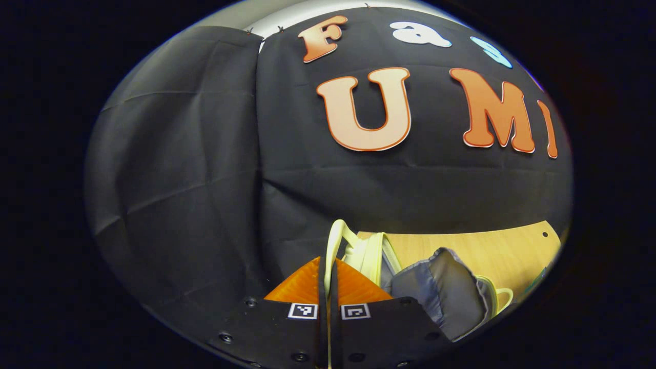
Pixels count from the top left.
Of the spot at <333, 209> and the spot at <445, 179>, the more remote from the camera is the spot at <333, 209>.
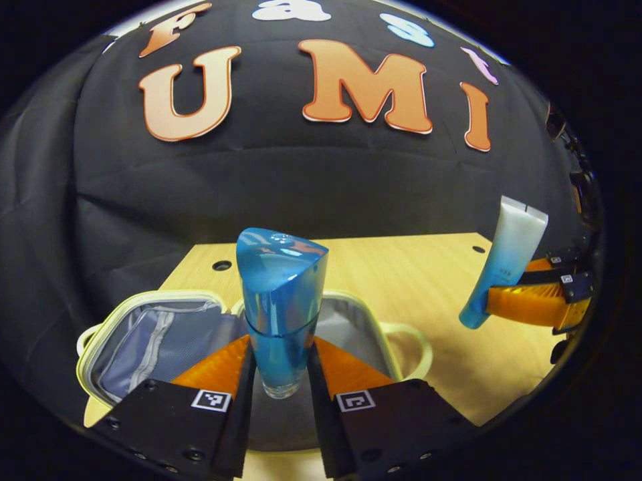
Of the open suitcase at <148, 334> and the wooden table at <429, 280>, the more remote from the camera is the wooden table.
